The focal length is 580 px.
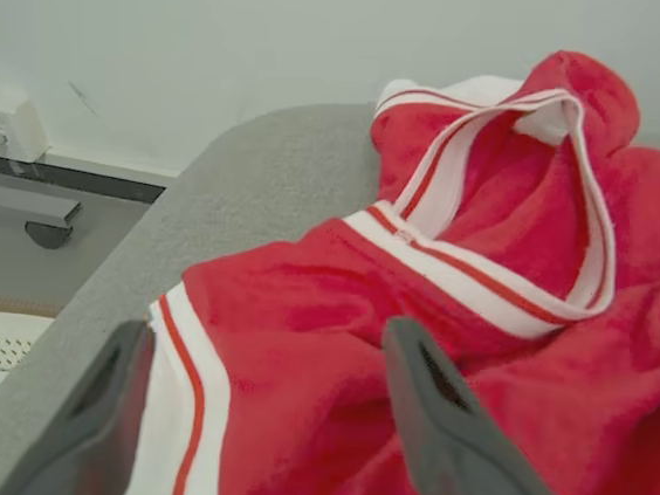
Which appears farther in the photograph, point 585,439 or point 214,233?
point 214,233

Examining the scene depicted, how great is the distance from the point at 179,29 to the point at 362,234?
1.888 ft

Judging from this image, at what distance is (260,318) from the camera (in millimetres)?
165

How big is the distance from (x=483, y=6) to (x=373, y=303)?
0.453m

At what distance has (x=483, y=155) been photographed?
228 millimetres

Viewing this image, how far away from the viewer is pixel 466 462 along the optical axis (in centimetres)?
7.4

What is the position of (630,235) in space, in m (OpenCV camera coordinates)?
(0.092, -0.004, 0.192)

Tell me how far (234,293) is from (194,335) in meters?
0.018

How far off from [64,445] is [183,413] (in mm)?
74

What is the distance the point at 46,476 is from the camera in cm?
6.9

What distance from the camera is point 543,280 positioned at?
0.620 feet

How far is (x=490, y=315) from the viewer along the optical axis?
0.554 ft

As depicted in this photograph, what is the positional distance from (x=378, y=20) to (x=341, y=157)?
28.6 centimetres

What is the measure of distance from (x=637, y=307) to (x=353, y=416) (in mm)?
85

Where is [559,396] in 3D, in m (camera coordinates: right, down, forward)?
(0.050, 0.033, 0.135)

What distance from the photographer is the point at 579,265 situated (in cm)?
19.2

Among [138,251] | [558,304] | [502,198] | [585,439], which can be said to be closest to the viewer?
[585,439]

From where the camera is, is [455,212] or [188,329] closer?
[188,329]

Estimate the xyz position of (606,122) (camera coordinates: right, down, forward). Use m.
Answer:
(0.102, -0.047, 0.229)

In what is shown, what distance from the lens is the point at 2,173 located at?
0.918m

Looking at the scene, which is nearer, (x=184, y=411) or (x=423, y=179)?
(x=184, y=411)

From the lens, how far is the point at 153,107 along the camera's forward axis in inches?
29.98

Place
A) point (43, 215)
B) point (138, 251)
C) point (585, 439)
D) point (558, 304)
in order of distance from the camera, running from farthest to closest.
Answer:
point (43, 215) > point (138, 251) > point (558, 304) > point (585, 439)
